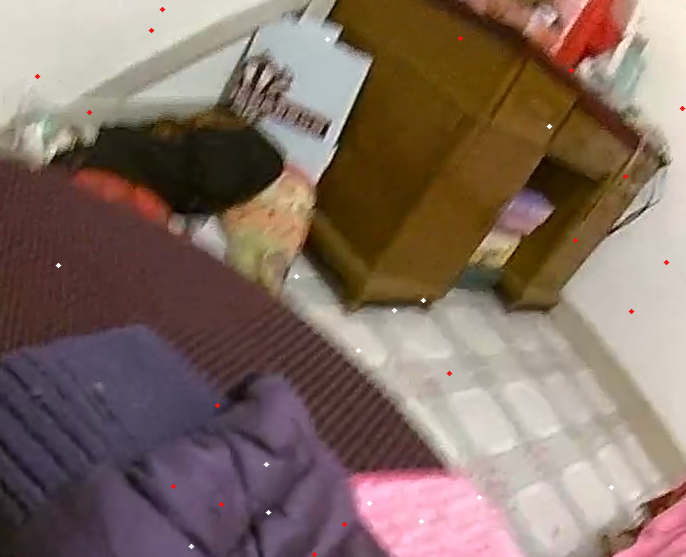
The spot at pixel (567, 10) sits 1.60 m from the camera.
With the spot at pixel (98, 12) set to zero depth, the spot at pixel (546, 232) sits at 0.71 m.
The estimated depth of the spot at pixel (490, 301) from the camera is 1.96 m.
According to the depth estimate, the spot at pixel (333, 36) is 1.34 m from the camera.
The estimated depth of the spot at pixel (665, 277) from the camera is 1.93 m.
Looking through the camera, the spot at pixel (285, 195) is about 1.35 m away.
